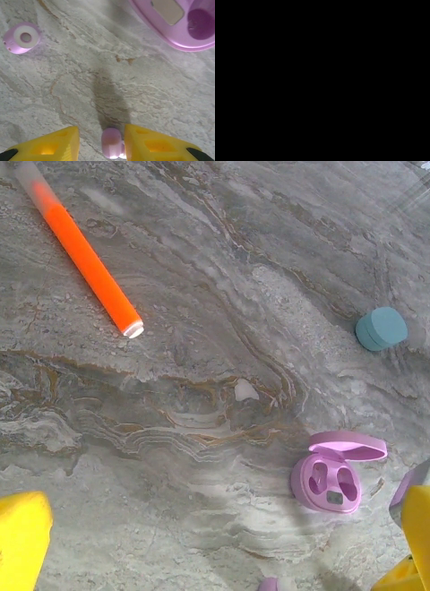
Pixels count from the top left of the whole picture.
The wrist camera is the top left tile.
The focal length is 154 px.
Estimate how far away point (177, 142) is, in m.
0.068
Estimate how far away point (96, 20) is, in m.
0.090
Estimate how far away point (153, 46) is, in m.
0.092
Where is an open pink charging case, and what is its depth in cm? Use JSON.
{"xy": [182, 16], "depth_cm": 6.8}
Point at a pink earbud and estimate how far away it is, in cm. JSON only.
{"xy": [111, 143], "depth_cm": 10.0}
